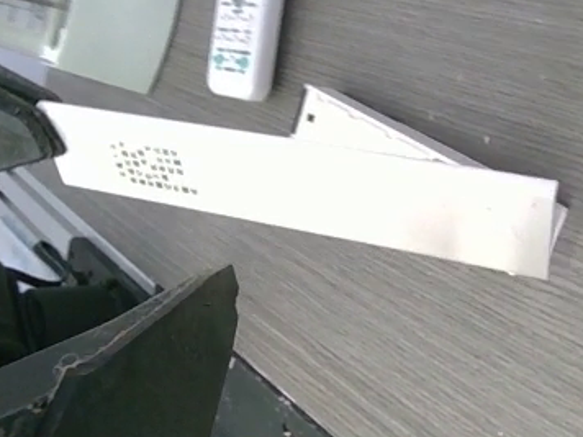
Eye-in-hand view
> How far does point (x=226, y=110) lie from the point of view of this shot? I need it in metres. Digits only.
0.456
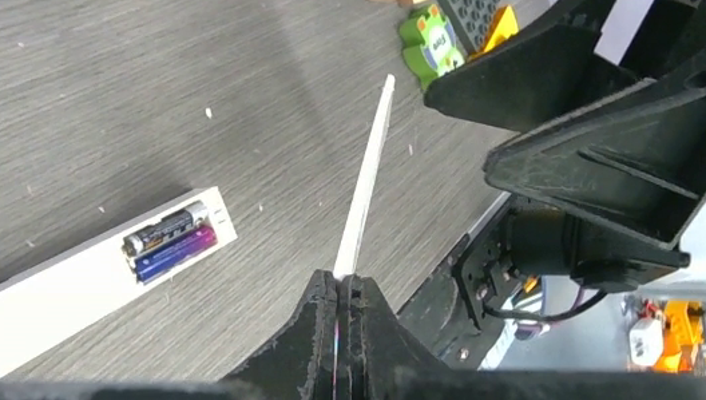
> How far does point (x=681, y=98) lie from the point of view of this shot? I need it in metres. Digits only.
0.200
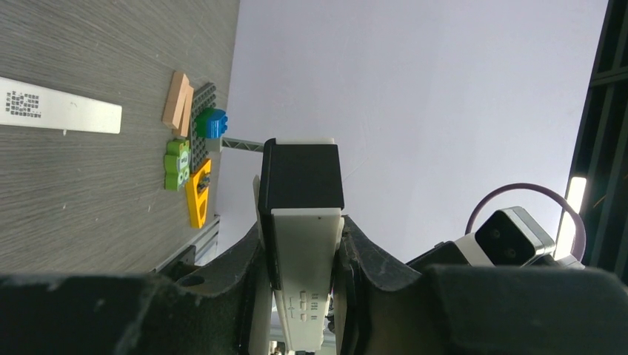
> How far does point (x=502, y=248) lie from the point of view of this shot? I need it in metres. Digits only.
0.250
